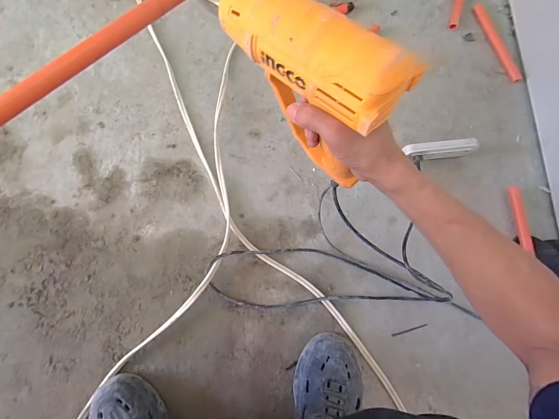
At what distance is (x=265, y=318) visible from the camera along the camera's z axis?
606 millimetres

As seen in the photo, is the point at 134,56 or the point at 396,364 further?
the point at 134,56

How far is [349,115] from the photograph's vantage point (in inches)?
9.63

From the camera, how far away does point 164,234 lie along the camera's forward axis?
62.0cm

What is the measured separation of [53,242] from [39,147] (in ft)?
0.70

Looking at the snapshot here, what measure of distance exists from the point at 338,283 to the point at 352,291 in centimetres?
3.3

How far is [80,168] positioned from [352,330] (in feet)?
2.13

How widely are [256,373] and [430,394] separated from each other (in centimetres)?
33.5

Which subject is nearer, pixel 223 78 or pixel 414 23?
pixel 223 78

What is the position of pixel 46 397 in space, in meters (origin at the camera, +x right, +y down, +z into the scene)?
(-0.417, 0.333, 0.555)

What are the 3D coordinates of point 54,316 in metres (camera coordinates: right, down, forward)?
(-0.427, 0.201, 0.580)

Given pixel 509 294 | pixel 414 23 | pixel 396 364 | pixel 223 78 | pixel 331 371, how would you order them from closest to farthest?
pixel 509 294
pixel 331 371
pixel 396 364
pixel 223 78
pixel 414 23

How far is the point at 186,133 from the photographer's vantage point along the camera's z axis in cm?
66.5

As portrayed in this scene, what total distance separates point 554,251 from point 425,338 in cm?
33.1

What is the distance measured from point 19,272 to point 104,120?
1.142 ft

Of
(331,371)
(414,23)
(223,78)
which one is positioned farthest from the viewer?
(414,23)

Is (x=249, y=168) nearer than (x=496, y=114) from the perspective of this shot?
Yes

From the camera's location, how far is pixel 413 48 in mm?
750

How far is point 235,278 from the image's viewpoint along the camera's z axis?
0.61 metres

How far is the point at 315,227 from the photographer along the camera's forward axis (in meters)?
0.64

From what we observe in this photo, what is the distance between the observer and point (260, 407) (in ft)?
1.90

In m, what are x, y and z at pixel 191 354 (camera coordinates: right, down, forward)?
(-0.167, 0.270, 0.584)

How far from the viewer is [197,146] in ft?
2.15
